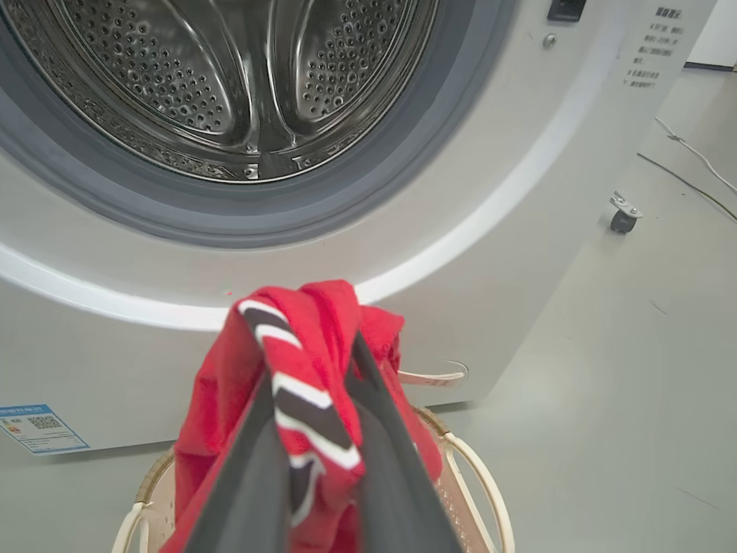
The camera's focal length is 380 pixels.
From the lens, the blue label @ (34, 428) is about 37.2 cm away.
The z-distance from the camera to the spot at pixel (646, 425) is 55.1 cm.
The distance from the camera to the spot at pixel (127, 332) is 29.8 cm.
The estimated depth of the spot at pixel (114, 417) from the camera is 38.4 cm.
Comparing the spot at pixel (452, 96) with the spot at pixel (689, 465), the object at greater depth is the spot at pixel (689, 465).
The camera sees the spot at pixel (451, 249) at a depth of 31.9 cm.
